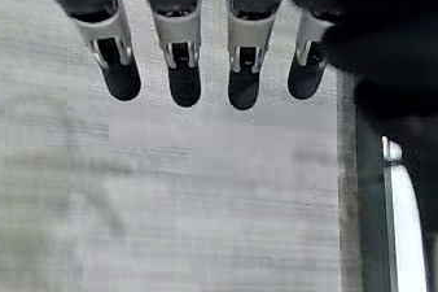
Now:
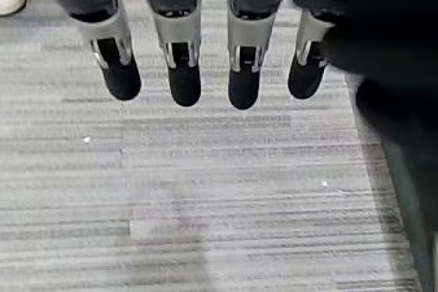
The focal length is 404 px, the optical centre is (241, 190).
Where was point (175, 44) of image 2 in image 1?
on the gripper
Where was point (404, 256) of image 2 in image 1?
[354, 138]
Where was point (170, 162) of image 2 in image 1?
hidden
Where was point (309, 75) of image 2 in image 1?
on the gripper
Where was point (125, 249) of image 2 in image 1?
hidden
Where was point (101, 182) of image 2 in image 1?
hidden
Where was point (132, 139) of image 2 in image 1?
out of view
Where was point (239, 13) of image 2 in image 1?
on the gripper
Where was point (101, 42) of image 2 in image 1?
on the gripper
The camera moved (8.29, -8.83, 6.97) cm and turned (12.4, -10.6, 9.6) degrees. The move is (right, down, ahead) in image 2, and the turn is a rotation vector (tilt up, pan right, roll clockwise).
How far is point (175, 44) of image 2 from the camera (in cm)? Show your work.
Same point in image 1: it moves with the camera, so can't triangulate
Estimated depth ≈ 17.1 cm
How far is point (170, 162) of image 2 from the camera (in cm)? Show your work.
Same point in image 1: hidden, so can't triangulate
Estimated depth ≈ 68.4 cm
